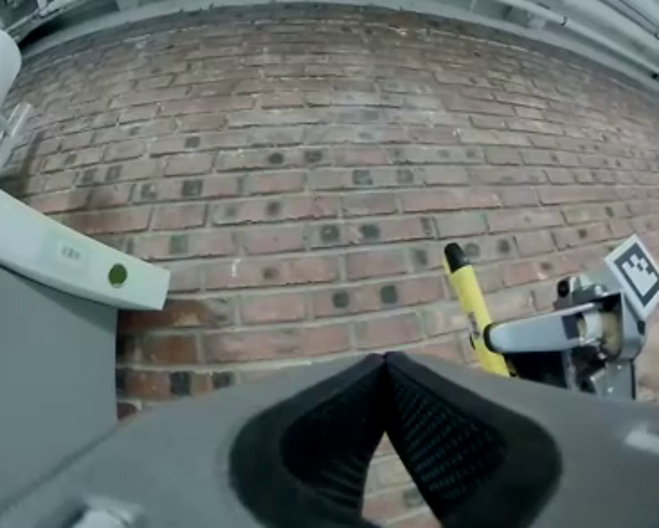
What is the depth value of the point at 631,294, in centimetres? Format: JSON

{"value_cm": 14.2}

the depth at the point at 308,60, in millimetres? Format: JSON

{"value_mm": 634}

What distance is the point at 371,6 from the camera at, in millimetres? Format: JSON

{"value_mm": 746}

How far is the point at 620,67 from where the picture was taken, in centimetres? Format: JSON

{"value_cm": 77.5}

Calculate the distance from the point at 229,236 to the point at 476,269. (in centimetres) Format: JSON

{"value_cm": 46.8}

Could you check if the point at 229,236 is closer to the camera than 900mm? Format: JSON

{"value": true}

